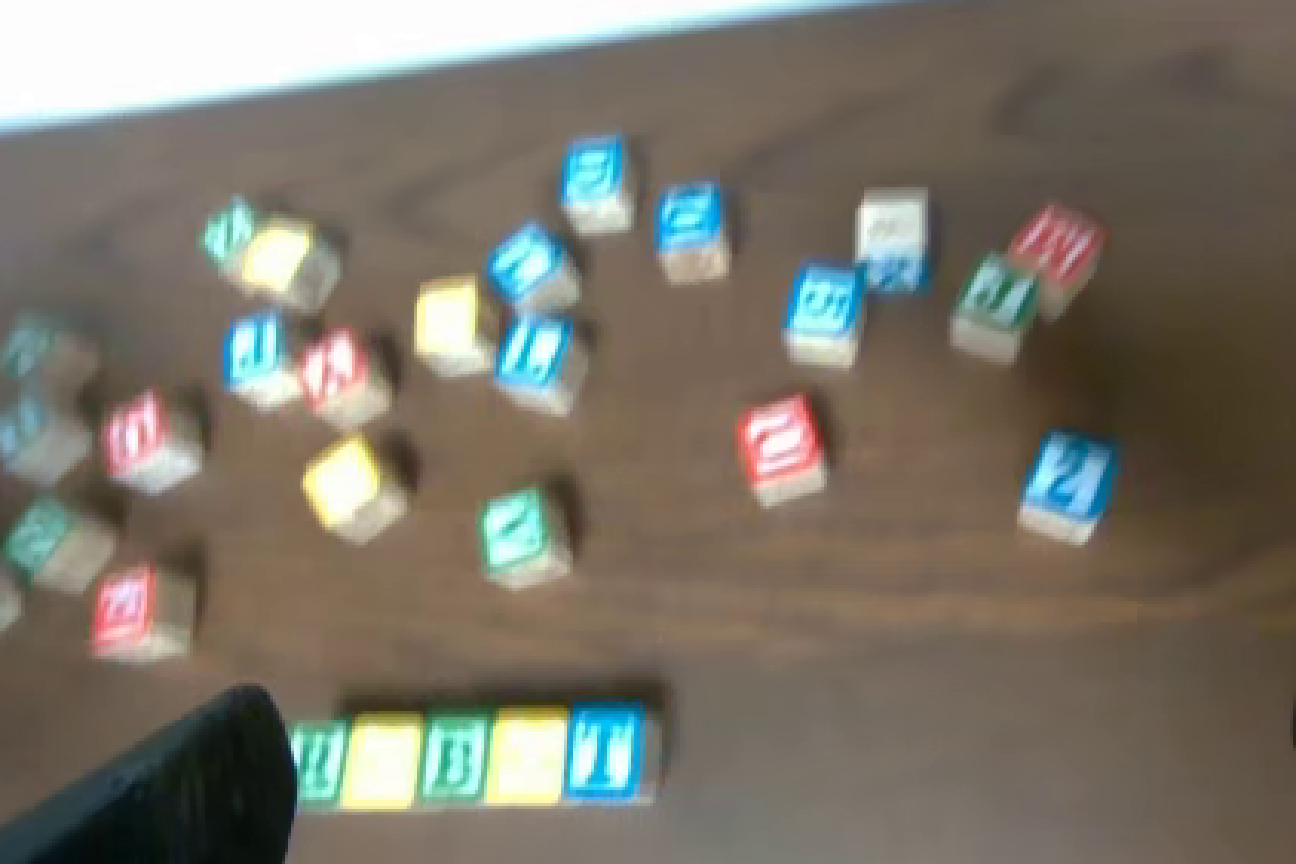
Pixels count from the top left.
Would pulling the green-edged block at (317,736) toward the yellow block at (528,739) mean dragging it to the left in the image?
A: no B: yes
A
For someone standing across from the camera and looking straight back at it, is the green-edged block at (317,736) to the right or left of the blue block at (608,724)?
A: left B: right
B
